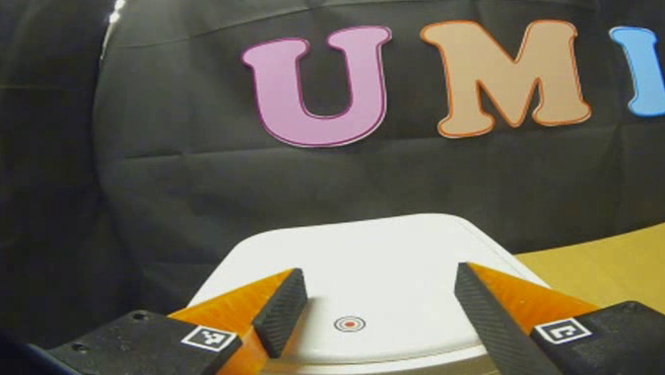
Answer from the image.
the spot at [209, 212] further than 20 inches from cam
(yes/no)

Yes.

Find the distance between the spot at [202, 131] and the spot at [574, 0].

35.7 inches.

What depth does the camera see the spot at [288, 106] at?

24.0 inches.

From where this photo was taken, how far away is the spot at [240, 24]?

22.6 inches.

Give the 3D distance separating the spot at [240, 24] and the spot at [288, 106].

9.6 inches.

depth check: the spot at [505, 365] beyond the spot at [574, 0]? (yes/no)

No.

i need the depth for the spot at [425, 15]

19.2 inches.

